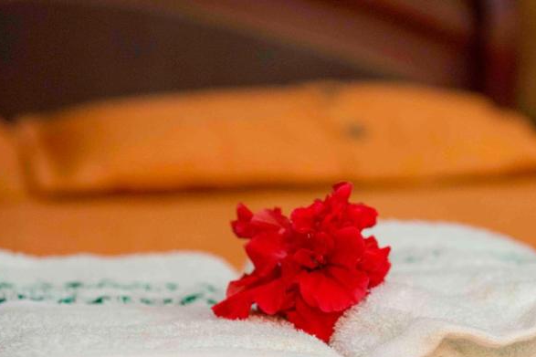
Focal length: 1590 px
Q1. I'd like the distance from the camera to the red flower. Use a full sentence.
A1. The estimated depth of the red flower from the camera is 0.91 m.

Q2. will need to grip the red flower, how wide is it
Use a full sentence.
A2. The true width of the red flower is 0.11 m.

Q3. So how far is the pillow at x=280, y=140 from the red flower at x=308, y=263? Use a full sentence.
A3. The red flower at x=308, y=263 lies at a distance from the pillow at x=280, y=140 of about 0.99 m.

